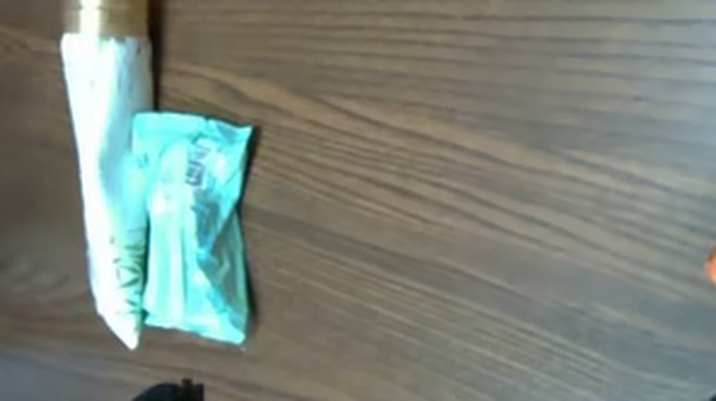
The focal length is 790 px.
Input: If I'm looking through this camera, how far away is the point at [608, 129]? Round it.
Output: roughly 34 cm
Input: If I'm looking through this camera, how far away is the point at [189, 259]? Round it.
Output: roughly 46 cm
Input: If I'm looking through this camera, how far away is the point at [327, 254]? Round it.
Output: roughly 44 cm
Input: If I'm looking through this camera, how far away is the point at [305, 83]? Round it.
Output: roughly 43 cm
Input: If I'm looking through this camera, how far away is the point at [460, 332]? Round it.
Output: roughly 40 cm
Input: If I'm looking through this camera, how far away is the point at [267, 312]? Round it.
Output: roughly 47 cm
